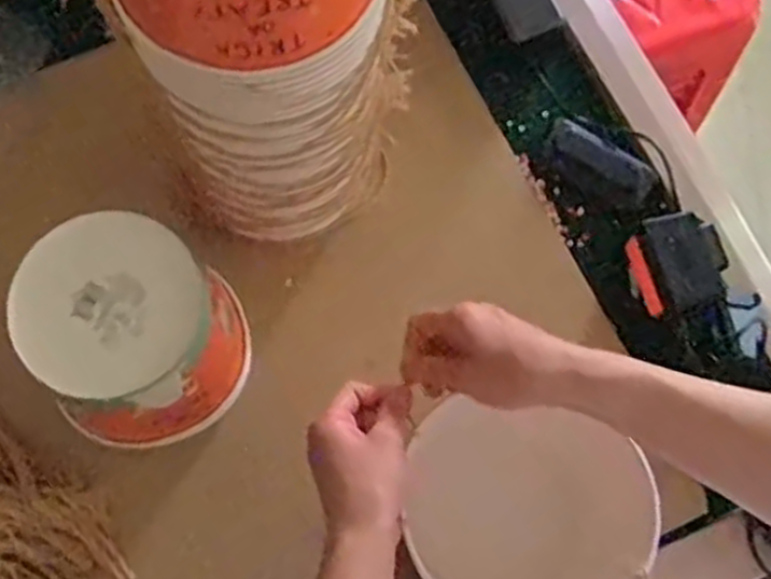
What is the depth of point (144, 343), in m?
0.531
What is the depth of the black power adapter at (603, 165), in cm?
72.3
